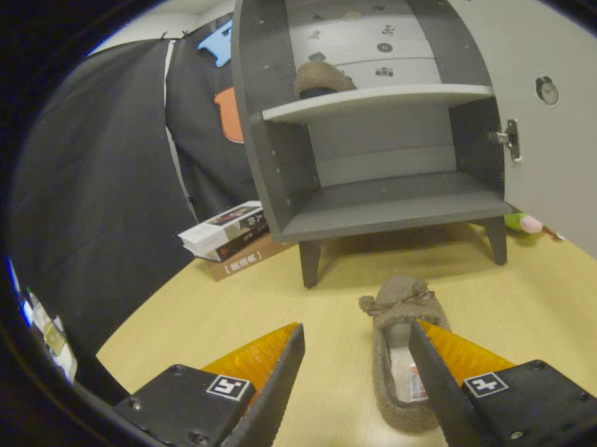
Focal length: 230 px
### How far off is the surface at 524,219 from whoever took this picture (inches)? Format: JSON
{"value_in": 11.6}

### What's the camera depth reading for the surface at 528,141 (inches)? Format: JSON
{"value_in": 6.0}

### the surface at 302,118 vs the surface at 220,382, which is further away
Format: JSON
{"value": "surface at 302,118"}

